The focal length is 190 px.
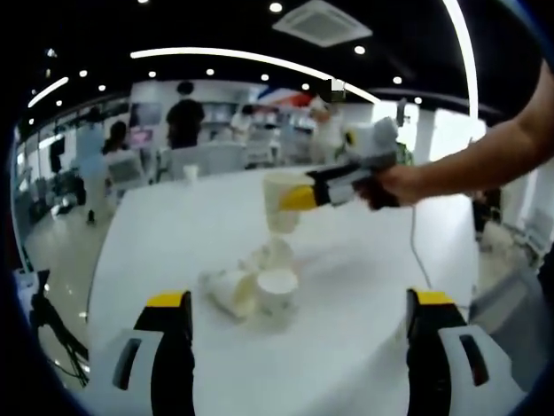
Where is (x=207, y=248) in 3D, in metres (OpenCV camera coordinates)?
(-0.175, 0.101, 0.447)

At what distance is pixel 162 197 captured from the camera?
750mm

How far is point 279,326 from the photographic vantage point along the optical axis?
10.03 inches

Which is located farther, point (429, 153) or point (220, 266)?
point (429, 153)

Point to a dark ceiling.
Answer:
(213, 20)

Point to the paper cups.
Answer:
(257, 286)

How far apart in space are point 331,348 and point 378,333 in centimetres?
8.7

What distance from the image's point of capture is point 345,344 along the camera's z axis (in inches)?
8.60

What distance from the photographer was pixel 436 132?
12.133 ft

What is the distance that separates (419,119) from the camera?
4.03 m

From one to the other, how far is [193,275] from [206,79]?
20.723ft

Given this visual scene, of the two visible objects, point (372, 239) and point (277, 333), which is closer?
point (277, 333)

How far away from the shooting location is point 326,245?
483 mm

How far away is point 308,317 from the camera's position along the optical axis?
273 millimetres

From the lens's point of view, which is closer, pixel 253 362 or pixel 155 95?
pixel 253 362

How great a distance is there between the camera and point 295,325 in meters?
0.26

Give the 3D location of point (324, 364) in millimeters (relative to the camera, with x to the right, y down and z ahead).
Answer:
(60, 217, 189)

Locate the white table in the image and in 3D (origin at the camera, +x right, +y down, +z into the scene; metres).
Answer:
(346, 286), at (0.137, 0.160, 0.341)

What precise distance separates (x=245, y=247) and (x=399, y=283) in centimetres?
38.2

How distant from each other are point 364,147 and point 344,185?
2.43 inches
